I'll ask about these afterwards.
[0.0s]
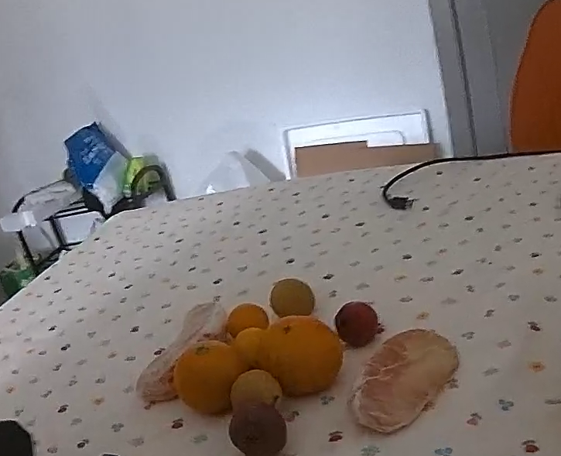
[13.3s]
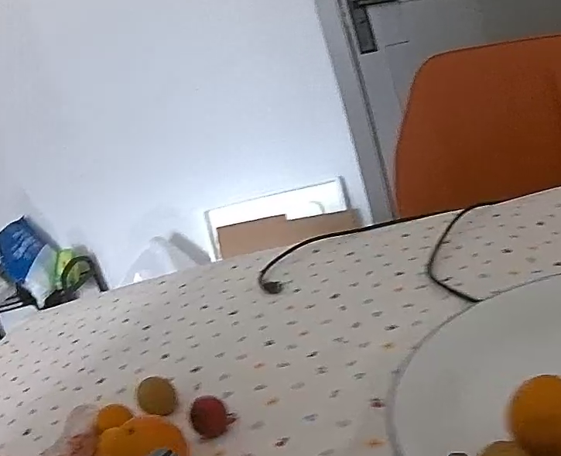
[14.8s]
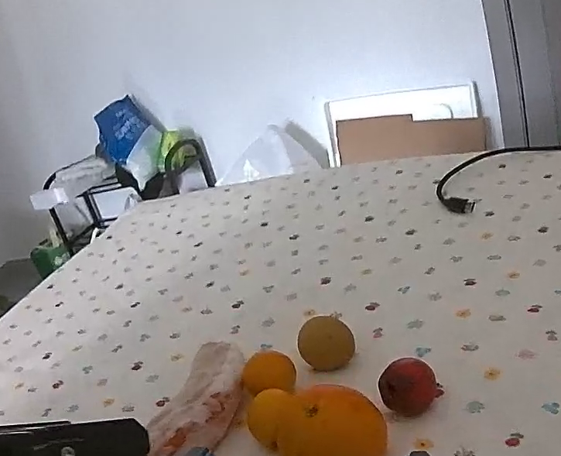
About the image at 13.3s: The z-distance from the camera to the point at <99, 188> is 1.91 m.
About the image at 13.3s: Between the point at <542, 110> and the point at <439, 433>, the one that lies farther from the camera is the point at <542, 110>.
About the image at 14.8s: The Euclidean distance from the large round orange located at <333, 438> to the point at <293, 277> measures 0.17 m.
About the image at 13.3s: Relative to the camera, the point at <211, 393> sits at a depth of 0.36 m.
